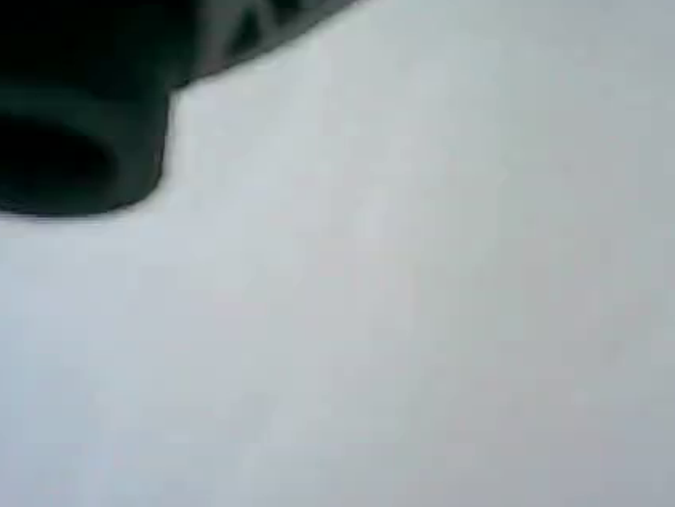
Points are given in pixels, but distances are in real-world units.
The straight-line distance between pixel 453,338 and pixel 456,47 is 0.10 m.
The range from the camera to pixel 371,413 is 0.26 m.
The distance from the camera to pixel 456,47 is 0.24 m.
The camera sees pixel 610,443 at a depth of 0.26 m.
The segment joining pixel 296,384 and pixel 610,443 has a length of 0.12 m.
